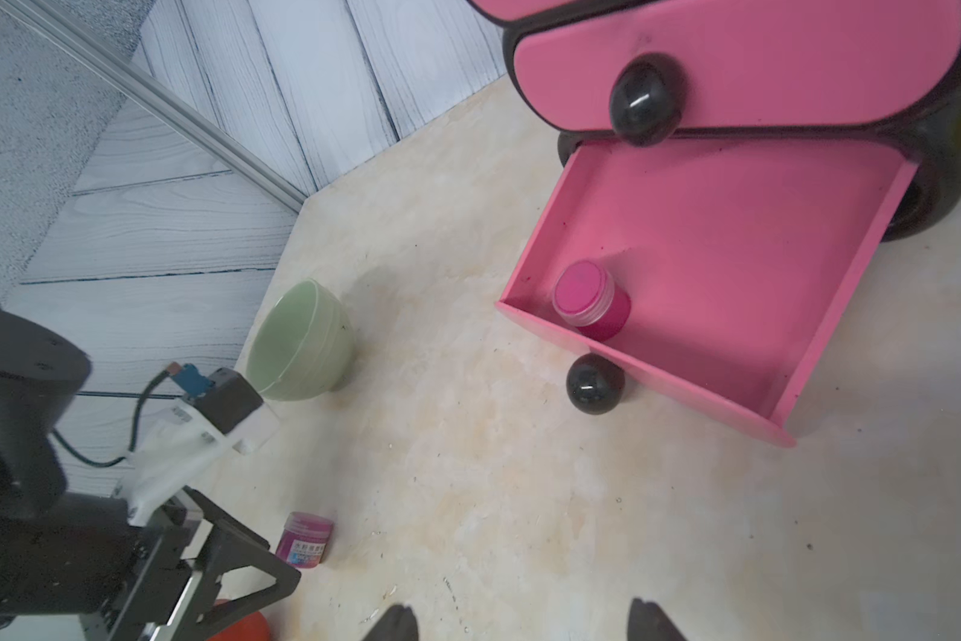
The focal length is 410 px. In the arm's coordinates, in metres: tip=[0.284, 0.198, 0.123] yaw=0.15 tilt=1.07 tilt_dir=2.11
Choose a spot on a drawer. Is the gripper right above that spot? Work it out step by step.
Drawer: at (735, 244)
Spot straight below the gripper: (671, 607)
Offset right in the image ≈ 0.061 m
Offset up in the image ≈ 0.145 m
Image right, in the arm's axes = (cos(yaw), sin(yaw)) = (cos(0.15), sin(0.15)) = (0.989, 0.149)
Image up, in the arm's axes = (-sin(yaw), cos(yaw)) = (-0.149, 0.989)
Move = offset right * image right + offset up * image up = 0.061 * (0.989, 0.149) + 0.145 * (-0.149, 0.989) = (0.039, 0.152) m
Goal = tip + move = (0.284, 0.198) + (0.039, 0.152) = (0.323, 0.350) m
Distance to move = sqrt(0.039^2 + 0.152^2) = 0.157 m
Lined up (within 0.02 m)? 0.157 >= 0.02, so no
